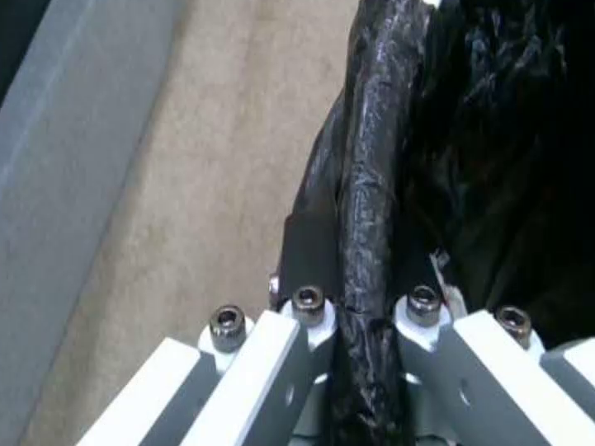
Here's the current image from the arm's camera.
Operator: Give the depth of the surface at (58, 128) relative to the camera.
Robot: 0.425m
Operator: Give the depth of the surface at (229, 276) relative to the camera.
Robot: 0.499m
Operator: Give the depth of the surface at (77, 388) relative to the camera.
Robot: 0.471m
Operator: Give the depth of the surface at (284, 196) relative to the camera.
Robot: 0.531m
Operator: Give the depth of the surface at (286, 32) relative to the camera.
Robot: 0.641m
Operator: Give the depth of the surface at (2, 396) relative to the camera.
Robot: 0.414m
